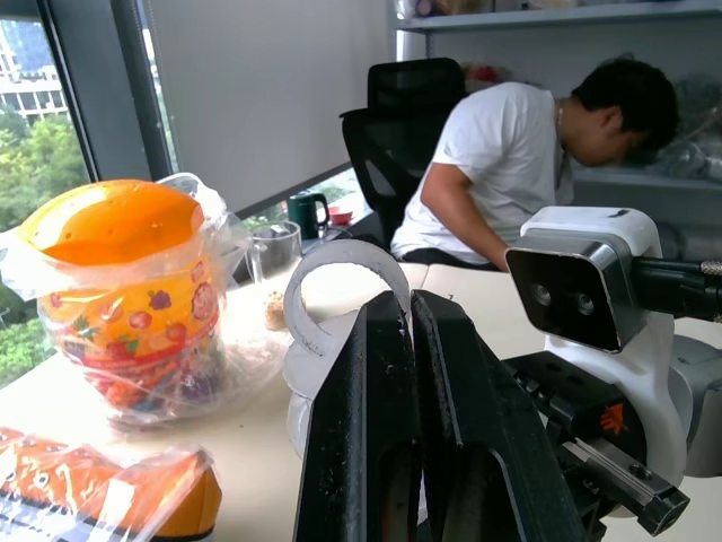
<question>Can you estimate how far the white shirt at (x=508, y=169) is from the spot at (x=275, y=253)? Round it.</question>
<answer>64 cm</answer>
<question>does the spot at (x=179, y=516) sit closer to the lens than the white shirt at (x=508, y=169) does
Yes or no?</question>
<answer>yes</answer>
<question>closest to cam between the spot at (x=702, y=442) and the spot at (x=667, y=281)?</question>
<answer>the spot at (x=667, y=281)</answer>
<question>Need to know if the spot at (x=480, y=346) is further from the camera than the spot at (x=158, y=85). Yes or no?</question>
<answer>no</answer>
<question>How much larger is the depth of the spot at (x=275, y=253) than that of the spot at (x=121, y=300)? Round it.</question>
<answer>20 cm</answer>
